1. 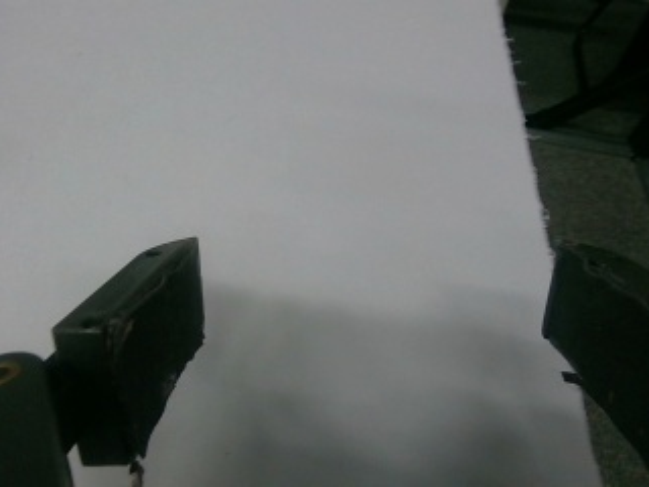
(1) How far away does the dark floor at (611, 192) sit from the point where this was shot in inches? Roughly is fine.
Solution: About 41 inches
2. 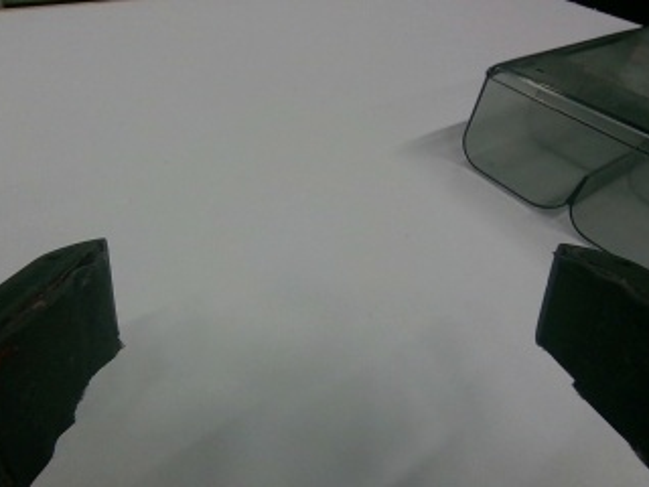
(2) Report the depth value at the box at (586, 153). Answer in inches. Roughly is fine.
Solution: About 8 inches
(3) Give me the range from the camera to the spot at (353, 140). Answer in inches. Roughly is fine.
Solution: About 10 inches
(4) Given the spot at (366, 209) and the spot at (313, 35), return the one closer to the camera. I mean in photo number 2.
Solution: The spot at (366, 209)
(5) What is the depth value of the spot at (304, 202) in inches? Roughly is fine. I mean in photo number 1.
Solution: About 6 inches
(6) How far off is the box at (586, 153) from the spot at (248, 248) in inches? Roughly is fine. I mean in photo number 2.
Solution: About 6 inches
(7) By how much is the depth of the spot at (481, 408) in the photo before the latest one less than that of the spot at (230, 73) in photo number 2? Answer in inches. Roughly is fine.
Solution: 6 inches
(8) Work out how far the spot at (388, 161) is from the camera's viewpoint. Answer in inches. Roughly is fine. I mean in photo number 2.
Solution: About 9 inches
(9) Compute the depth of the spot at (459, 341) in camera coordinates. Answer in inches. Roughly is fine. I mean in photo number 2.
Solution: About 6 inches
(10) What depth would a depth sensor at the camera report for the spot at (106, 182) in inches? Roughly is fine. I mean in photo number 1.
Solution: About 6 inches
